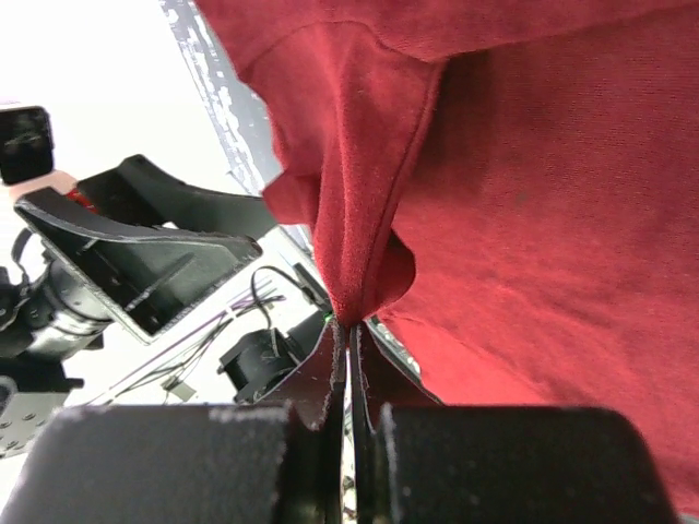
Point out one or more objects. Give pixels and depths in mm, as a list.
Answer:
- cloth (524, 197): 160 mm

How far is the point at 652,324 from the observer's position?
0.470 feet

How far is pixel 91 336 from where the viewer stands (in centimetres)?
29.7

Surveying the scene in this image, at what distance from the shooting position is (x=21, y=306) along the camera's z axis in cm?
27.7

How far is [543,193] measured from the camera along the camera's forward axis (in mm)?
151

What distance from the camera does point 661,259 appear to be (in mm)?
127

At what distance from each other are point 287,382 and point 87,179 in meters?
0.248

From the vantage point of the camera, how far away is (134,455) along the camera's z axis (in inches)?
1.22

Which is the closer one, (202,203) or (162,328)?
(162,328)

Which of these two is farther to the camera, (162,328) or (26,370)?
(26,370)

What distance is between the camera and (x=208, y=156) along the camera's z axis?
635 millimetres

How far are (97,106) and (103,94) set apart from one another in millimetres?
16

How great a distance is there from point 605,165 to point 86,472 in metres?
0.141

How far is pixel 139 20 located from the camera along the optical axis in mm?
458

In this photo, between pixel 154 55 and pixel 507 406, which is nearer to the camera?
pixel 507 406

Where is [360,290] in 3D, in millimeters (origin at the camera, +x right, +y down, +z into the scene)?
(2, 8, 141)

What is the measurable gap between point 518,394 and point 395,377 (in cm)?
19.5

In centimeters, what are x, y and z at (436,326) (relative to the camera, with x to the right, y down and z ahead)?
(5.9, 4.3, 30.5)
